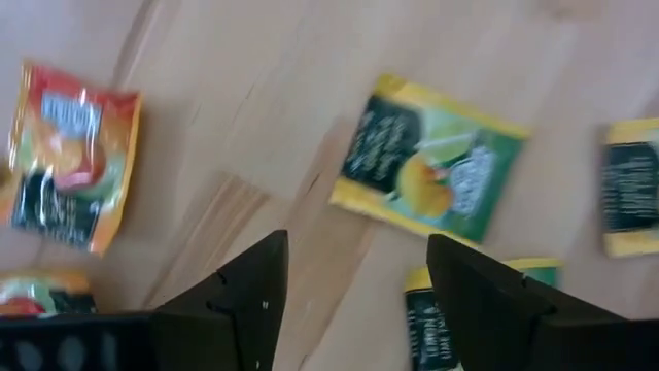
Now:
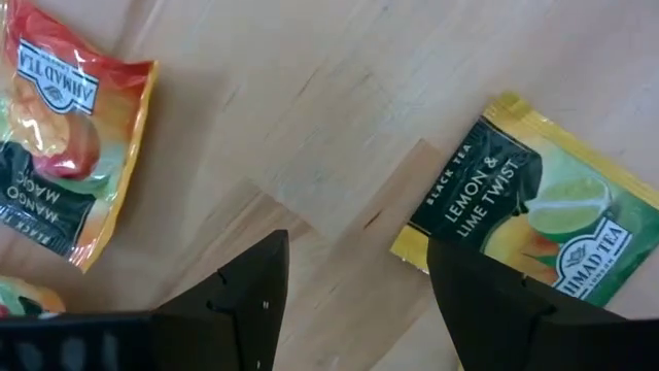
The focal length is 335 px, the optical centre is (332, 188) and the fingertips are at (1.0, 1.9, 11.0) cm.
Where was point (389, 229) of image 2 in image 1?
[328, 184]
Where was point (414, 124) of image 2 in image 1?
[330, 105]
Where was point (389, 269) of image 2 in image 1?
[335, 216]
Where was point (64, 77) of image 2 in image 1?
[76, 114]
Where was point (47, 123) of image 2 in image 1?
[65, 150]
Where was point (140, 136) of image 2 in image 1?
[134, 147]
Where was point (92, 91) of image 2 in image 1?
[97, 120]
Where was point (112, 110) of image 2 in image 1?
[113, 131]
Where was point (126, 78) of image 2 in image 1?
[120, 107]
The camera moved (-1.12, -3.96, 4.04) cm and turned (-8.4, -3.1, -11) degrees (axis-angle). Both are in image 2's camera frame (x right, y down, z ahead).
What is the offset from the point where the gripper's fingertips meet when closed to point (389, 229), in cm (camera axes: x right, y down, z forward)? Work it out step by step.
In image 1: (328, 184)
Lens distortion: small
Corrected for the turn = (328, 184) rotated by (8.4, 3.1, 11) degrees = (352, 136)
Shift in y = 136 - 229 = -93 px
Pixels from centre = 136 - 188 = -52 px
Depth = (focal length · move down - pixels from centre · move ahead) / shift = (335 · (-3.96) - (-52) · 4.04) / (-93) = (-1326.6 - (-210.08)) / (-93) = -1116.52 / (-93) = 12.0 cm
Right of the camera = (x - centre x) · depth / focal length = (389 - 332) · 12.0 / 335 = 2.0 cm
Down from the camera = (y - centre y) · depth / focal length = (229 - 188) · 12.0 / 335 = 1.5 cm
Offset = (right, down, depth) - fingertips = (2.0, 1.5, 12.0) - (1.0, 1.9, 11.0) = (1.0, -0.4, 1.0) cm
Between the fingers? maybe
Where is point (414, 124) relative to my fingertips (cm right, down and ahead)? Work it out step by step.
In image 1: (330, 105)
Lens distortion: small
Corrected for the turn = (330, 105) rotated by (8.4, 3.1, 11) degrees = (370, 54)
Shift in y = 54 - 124 = -70 px
Pixels from centre = 54 - 188 = -134 px
Depth = (focal length · move down - pixels from centre · move ahead) / shift = (335 · (-3.96) - (-134) · 4.04) / (-70) = (-1326.6 - (-541.36)) / (-70) = -785.24 / (-70) = 11.2 cm
Right of the camera = (x - centre x) · depth / focal length = (414 - 332) · 11.2 / 335 = 2.7 cm
Down from the camera = (y - centre y) · depth / focal length = (124 - 188) · 11.2 / 335 = -2.1 cm
Offset = (right, down, depth) - fingertips = (2.7, -2.1, 11.2) - (1.0, 1.9, 11.0) = (1.7, -4.0, 0.2) cm
Between the fingers? no
